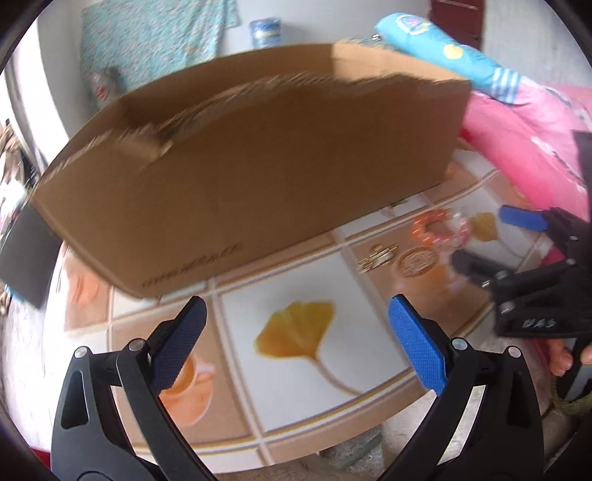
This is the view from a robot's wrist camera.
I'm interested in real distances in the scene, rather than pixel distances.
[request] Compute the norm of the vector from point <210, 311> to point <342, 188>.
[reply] Looks like 12.1 cm.
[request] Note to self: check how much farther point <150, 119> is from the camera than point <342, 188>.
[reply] It's 7.1 cm deeper.
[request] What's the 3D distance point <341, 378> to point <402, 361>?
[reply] I'd say 3.7 cm.
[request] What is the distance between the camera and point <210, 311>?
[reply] 13.7 cm, roughly.
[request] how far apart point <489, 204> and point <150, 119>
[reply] roughly 41.5 cm
